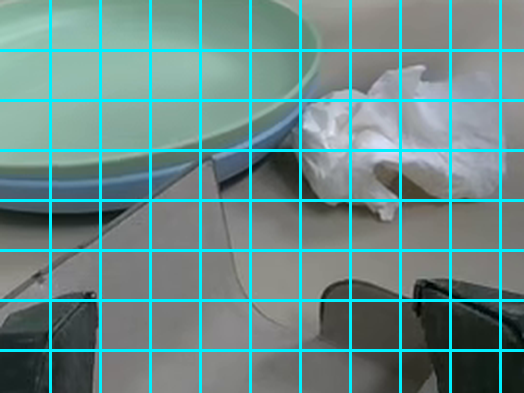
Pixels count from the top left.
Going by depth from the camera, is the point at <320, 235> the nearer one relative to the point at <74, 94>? yes
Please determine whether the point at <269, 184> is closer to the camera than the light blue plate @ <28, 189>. no
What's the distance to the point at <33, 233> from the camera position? 28.0 cm
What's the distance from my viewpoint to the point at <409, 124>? 28.6 cm
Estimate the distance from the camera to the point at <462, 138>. 29.6 cm
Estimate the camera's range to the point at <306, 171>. 28.7 cm
